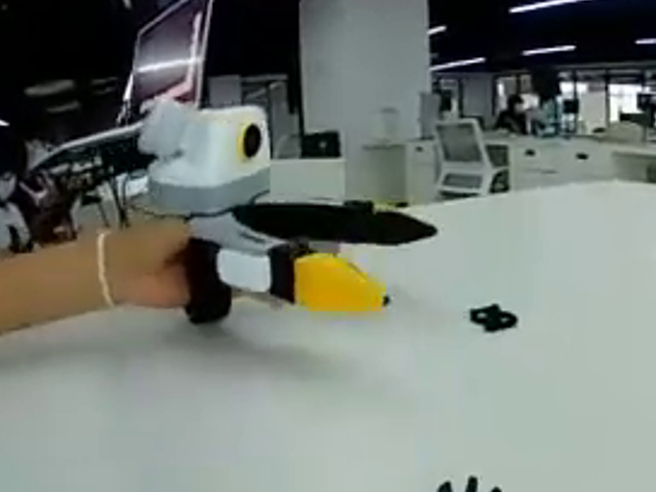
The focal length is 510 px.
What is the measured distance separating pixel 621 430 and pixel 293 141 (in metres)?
5.740

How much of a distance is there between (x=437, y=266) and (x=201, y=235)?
0.739 ft

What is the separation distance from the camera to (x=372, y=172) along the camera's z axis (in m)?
4.940

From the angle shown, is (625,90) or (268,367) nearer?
(268,367)

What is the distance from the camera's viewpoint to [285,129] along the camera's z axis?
230.41 inches

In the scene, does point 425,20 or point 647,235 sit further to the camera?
point 425,20

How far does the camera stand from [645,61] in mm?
4534

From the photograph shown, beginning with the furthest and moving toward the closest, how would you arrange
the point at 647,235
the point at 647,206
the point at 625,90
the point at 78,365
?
the point at 625,90, the point at 647,206, the point at 647,235, the point at 78,365

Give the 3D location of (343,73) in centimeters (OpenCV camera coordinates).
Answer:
(8.8, -169.8, 482.1)

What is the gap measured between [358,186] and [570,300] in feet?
15.383

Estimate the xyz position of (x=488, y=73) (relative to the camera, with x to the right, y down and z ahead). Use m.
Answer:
(1.800, -2.104, 5.595)

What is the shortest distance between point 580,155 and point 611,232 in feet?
8.075

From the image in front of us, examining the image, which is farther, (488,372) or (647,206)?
(647,206)

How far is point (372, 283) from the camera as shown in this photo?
28.4 cm

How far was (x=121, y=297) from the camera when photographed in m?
0.367

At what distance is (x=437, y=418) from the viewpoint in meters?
0.215

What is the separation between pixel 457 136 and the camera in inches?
133.02

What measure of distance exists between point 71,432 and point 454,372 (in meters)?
0.216

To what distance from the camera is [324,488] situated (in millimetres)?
180

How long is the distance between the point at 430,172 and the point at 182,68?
334.8 cm

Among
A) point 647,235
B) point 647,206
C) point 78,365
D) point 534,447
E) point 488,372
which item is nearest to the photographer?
point 534,447

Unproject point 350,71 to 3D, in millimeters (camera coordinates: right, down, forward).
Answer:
(158, -1732, 4836)

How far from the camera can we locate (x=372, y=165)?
16.188ft
